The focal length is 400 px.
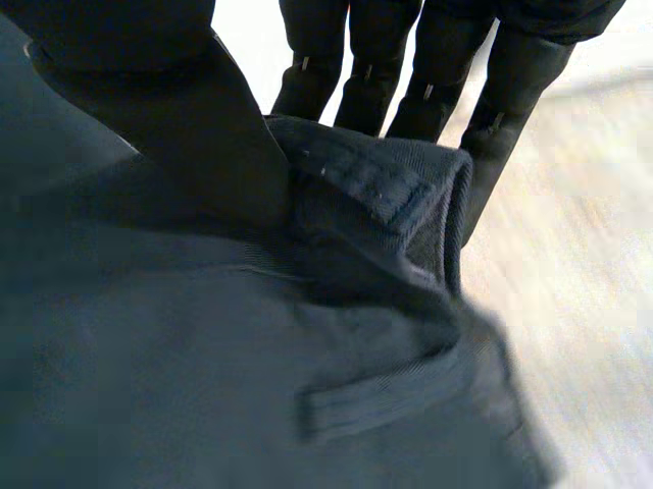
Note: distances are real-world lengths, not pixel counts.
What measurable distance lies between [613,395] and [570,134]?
0.465m

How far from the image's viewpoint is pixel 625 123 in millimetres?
710

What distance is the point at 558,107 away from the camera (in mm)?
783

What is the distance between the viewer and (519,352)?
587mm

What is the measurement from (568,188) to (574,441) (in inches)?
15.89

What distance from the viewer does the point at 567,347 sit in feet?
1.861

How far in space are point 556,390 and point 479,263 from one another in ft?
0.728

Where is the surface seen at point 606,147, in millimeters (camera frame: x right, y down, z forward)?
(500, -166, 702)

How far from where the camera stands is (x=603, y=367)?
53.9cm

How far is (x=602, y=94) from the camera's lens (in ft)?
2.498

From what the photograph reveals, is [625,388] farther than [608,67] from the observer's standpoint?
No

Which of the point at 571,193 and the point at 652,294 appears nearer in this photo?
the point at 652,294

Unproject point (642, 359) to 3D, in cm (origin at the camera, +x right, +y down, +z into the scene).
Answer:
(42.4, 15.7, 52.8)

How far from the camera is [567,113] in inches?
30.24

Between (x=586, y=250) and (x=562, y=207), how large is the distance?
87mm

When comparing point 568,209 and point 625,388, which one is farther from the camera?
point 568,209

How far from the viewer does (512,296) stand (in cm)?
63.1

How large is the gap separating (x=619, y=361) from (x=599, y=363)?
0.079 ft

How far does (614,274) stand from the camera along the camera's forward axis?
1.945 ft

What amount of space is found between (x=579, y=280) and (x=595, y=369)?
5.24 inches

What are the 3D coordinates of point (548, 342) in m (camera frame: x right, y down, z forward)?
(0.327, 0.148, 0.579)
